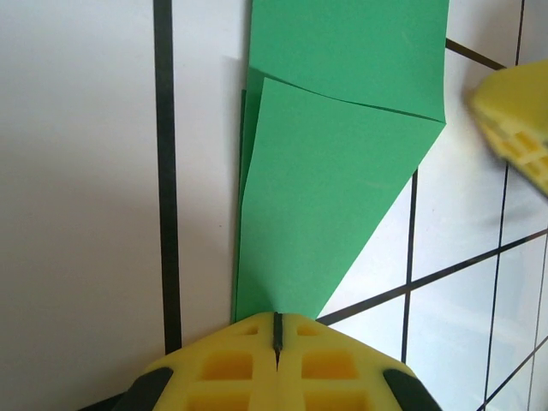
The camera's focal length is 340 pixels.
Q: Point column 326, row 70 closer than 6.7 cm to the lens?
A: nope
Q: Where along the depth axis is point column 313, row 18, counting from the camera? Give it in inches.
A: 3.6 in
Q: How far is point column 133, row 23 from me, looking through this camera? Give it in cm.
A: 6.5 cm
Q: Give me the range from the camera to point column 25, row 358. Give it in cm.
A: 6.1 cm
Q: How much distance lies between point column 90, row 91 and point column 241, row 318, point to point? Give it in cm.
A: 6.2 cm
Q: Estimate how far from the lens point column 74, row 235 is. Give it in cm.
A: 6.3 cm
